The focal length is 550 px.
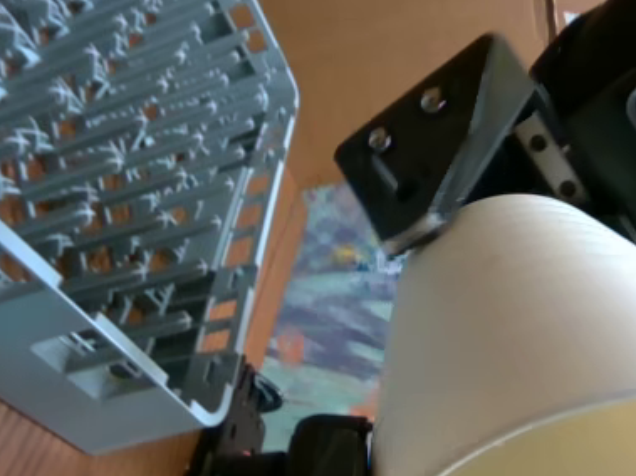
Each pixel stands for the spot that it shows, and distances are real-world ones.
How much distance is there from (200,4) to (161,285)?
356 mm

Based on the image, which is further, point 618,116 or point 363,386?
point 363,386

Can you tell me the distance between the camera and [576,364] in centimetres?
6.3

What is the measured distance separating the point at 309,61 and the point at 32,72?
456 mm

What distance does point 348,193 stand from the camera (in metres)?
0.914

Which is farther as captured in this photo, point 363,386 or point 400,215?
point 363,386

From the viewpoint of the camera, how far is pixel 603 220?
17.6 centimetres

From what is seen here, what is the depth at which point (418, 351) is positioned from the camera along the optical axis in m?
0.089

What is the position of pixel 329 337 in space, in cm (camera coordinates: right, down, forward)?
(2.6, 20.1, 109.1)

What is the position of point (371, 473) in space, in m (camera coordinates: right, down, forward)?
(0.008, 0.034, 0.077)

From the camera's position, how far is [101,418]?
0.366 m

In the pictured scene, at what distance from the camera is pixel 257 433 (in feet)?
1.928

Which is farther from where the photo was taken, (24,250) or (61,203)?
(61,203)

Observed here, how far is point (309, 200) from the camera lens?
93.3 cm

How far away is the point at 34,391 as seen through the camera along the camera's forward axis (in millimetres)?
347

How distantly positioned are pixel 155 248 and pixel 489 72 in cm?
37.9

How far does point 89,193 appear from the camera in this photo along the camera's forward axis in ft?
1.407

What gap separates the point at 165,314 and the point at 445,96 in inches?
14.11

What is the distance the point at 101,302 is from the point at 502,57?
1.154ft

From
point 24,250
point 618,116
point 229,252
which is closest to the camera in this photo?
point 618,116

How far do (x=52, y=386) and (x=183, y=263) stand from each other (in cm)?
15.1

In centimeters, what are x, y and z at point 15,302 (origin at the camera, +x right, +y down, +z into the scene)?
(-15.5, 3.4, 29.7)

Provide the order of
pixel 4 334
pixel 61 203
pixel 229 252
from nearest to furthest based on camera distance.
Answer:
1. pixel 4 334
2. pixel 61 203
3. pixel 229 252
